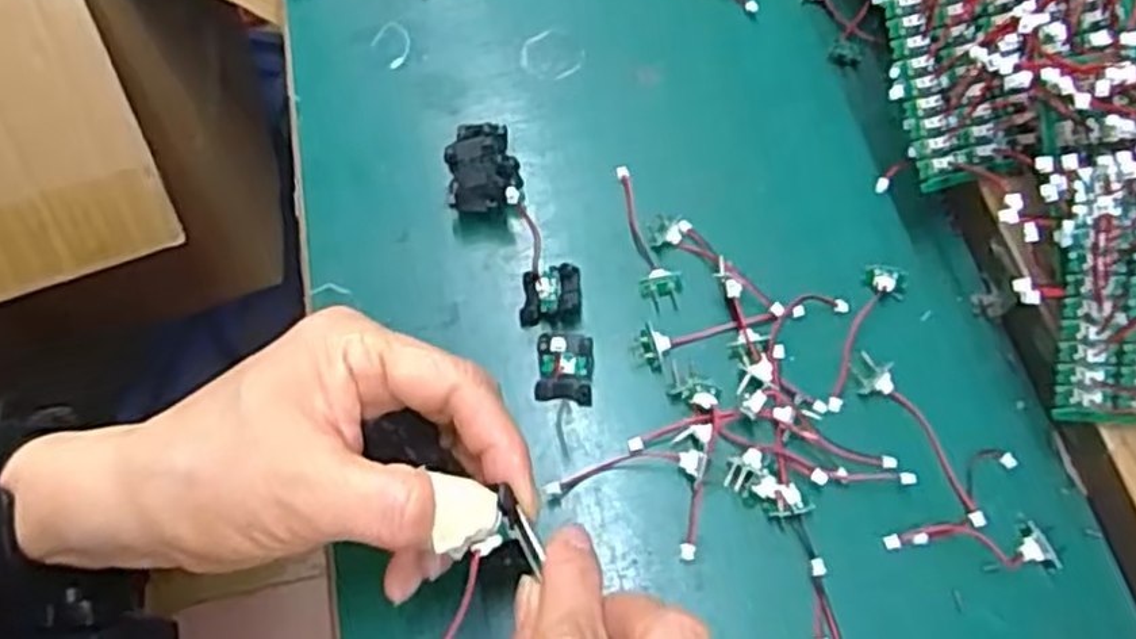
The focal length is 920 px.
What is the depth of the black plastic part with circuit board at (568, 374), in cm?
34.0
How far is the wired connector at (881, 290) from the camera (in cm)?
34.0
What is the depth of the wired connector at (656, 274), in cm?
36.8
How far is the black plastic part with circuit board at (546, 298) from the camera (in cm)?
35.4
